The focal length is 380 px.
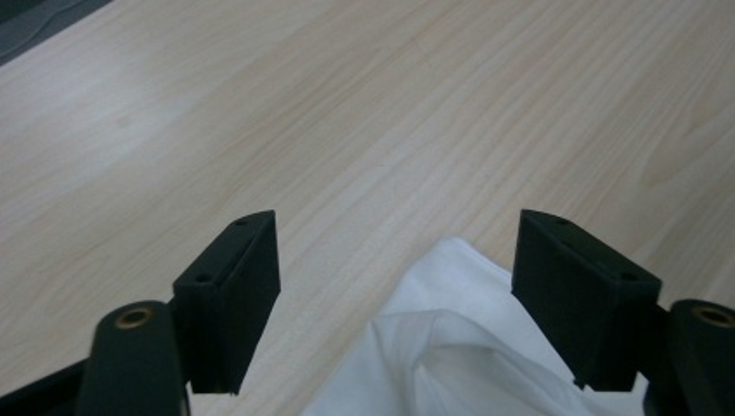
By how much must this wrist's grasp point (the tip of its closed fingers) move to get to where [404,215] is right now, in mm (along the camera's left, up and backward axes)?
(-11, 3, -92)

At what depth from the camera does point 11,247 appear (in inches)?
7.98

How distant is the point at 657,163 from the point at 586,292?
194 mm

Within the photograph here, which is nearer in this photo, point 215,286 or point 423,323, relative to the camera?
point 215,286

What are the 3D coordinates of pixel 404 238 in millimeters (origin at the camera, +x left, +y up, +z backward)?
(-20, -16, -200)

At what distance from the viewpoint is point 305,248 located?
0.199m

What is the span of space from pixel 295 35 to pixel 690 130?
261 mm

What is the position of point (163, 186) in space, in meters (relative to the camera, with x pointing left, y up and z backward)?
(0.118, 0.013, -0.216)

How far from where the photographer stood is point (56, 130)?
0.235m

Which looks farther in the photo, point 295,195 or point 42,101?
point 42,101

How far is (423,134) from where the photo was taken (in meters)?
0.228

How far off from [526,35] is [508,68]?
3.5 cm

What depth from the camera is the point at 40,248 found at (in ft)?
0.663

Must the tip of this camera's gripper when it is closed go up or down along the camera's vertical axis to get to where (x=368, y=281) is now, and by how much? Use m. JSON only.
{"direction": "down", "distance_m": 0.030}

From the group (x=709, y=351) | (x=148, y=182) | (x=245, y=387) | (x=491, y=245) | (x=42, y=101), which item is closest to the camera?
(x=709, y=351)

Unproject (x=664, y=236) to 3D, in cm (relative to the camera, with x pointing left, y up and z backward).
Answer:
(-15.7, -1.5, -19.7)

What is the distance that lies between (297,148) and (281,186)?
0.088 ft

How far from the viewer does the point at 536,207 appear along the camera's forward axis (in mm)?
206

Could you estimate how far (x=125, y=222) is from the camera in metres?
0.207

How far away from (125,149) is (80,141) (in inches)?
1.23

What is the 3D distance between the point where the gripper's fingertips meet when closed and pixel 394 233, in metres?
0.088

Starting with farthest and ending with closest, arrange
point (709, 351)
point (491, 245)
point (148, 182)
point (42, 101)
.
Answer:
point (42, 101), point (148, 182), point (491, 245), point (709, 351)

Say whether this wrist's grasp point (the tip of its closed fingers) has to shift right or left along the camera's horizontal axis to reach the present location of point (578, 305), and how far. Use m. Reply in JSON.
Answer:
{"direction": "right", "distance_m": 0.034}

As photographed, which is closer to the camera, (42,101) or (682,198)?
(682,198)

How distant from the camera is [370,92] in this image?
0.242 m

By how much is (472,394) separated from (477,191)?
0.103 meters

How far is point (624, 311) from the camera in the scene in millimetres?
67
